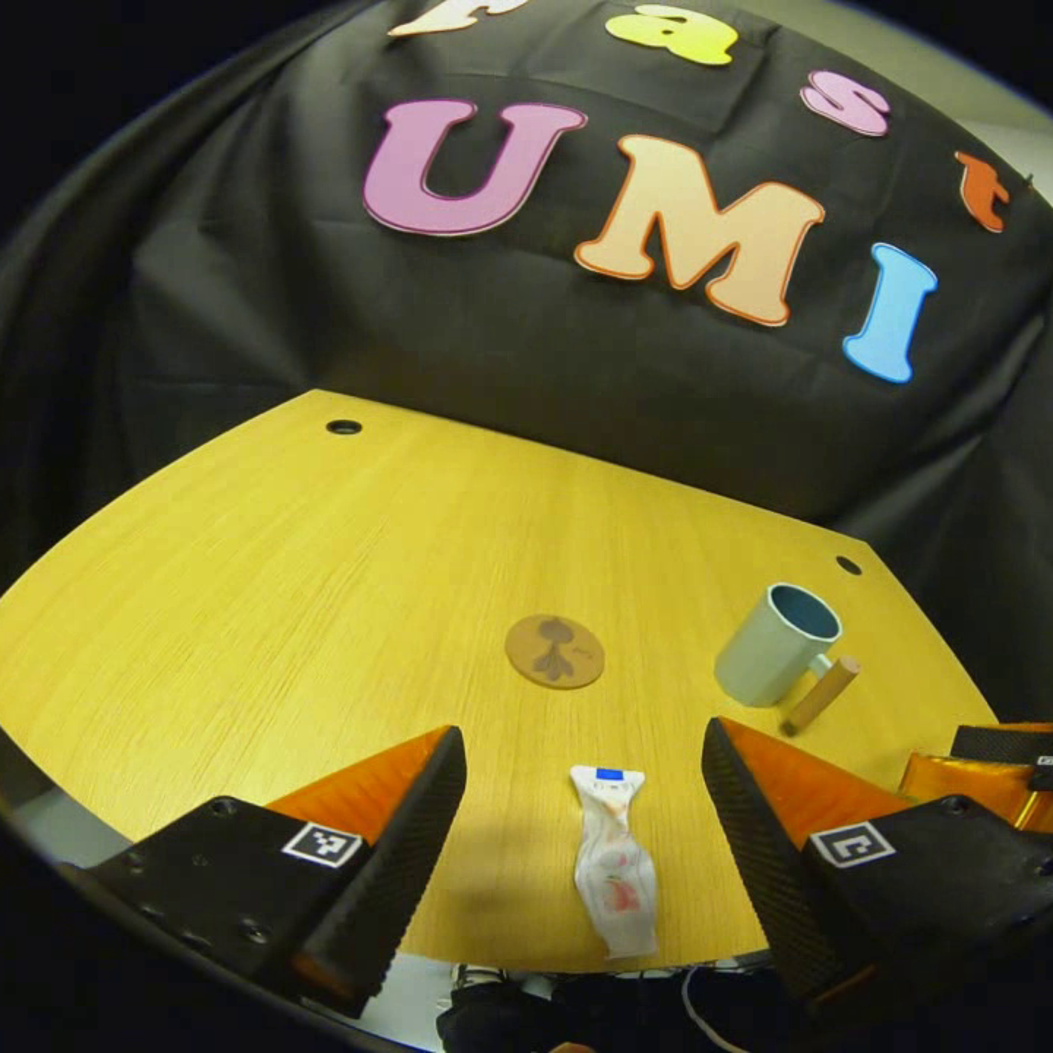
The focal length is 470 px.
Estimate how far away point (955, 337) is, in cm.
59.3
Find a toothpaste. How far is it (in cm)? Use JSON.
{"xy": [619, 894], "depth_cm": 19.5}
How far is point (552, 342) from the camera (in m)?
0.65
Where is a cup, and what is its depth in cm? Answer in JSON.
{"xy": [781, 641], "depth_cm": 33.3}
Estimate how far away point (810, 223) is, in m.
0.51
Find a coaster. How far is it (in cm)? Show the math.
Position in the image: (553, 648)
Endpoints: (507, 642), (603, 661)
Size in pixels = sqrt((603 - 507)**2 + (661 - 642)**2) = 98 px
Physical size ~ 8.1 cm
Distance = focal length * physical size / size in pixels = 470 * 8.1 / 98 = 38.8 cm
